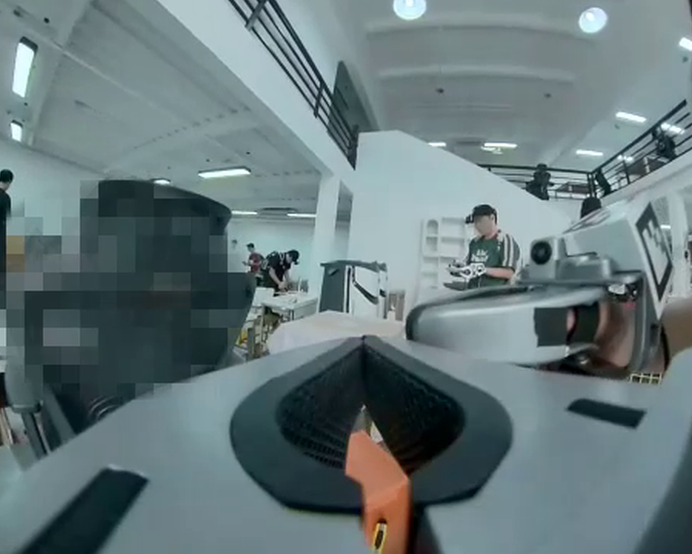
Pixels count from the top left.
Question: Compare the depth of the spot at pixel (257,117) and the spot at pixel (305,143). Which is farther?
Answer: The spot at pixel (305,143).

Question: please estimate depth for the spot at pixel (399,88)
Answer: 13.0 feet.

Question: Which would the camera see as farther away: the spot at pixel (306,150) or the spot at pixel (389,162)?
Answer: The spot at pixel (389,162).

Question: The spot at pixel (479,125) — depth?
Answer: 14.2 feet.

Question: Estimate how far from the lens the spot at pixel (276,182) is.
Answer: 13.5 feet.

